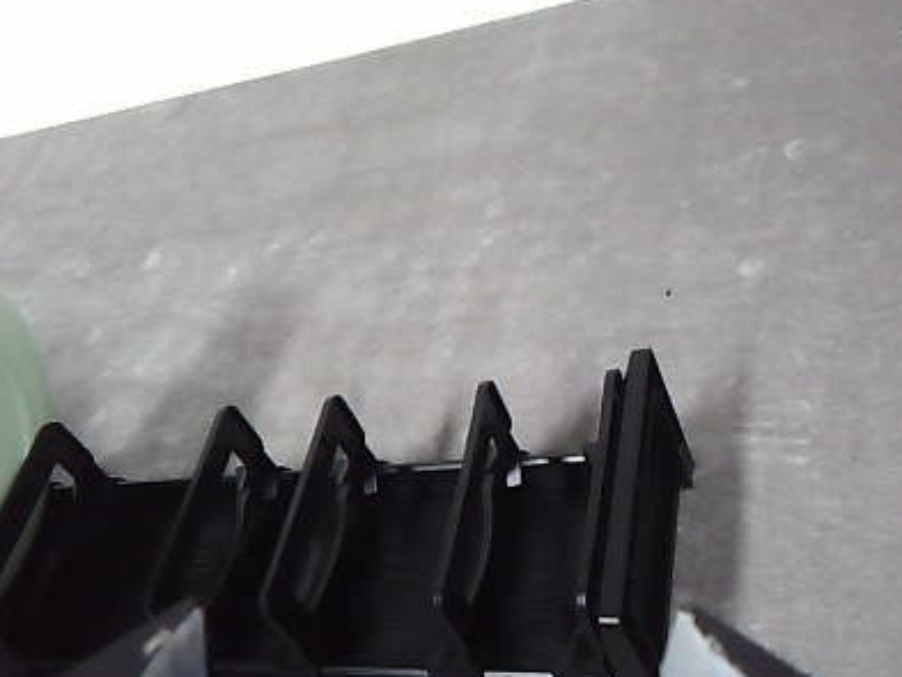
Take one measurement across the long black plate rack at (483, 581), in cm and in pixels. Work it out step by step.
True size ~ 30.9 cm
Edges: (2, 505), (674, 537)
Size in the image = sqrt((674 - 2)**2 + (537 - 505)**2) = 673 px
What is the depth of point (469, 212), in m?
0.615
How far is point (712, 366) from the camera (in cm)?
47.8
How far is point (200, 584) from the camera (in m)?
0.479
